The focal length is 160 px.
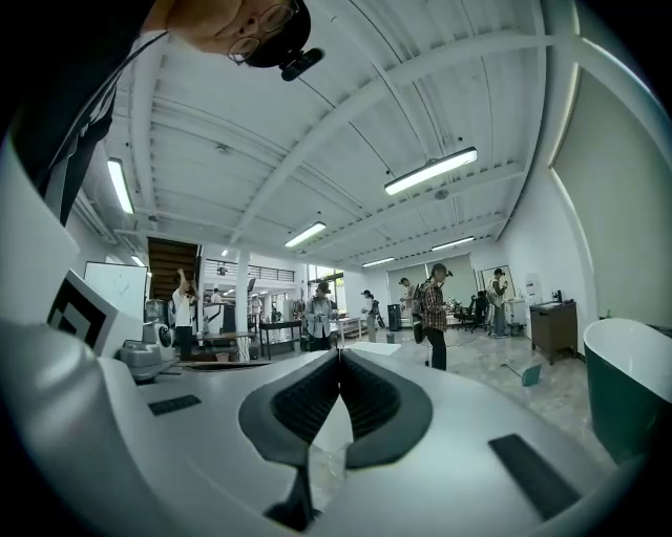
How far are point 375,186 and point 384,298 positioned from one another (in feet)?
12.114

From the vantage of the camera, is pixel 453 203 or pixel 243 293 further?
pixel 243 293

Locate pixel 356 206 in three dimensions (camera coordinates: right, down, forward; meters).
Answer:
(0.292, -1.160, 2.746)

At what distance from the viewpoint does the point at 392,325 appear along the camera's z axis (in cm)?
549.6

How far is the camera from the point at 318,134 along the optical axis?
1272mm

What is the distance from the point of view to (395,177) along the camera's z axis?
2078 millimetres

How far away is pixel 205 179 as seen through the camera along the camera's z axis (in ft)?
5.559

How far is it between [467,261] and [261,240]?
6.133m

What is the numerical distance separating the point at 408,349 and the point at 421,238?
2.972m

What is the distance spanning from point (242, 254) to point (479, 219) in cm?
602.4

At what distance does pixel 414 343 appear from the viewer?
3713 mm

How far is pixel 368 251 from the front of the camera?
5147 mm

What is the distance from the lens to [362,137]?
1462mm

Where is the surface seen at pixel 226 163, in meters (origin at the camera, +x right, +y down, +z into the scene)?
(-1.454, -1.369, 1.542)

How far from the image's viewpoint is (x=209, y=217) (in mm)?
2552

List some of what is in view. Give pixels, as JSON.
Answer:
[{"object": "hall", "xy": [433, 298]}]

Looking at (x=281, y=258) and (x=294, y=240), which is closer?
(x=294, y=240)
